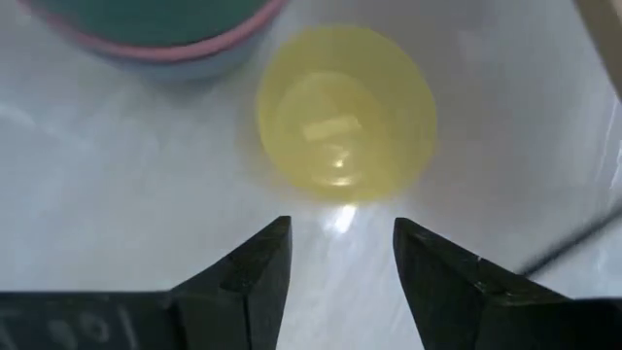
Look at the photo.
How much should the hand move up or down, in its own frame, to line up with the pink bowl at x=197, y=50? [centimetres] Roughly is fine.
up: 6 cm

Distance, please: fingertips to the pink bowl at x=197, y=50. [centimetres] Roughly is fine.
11 cm

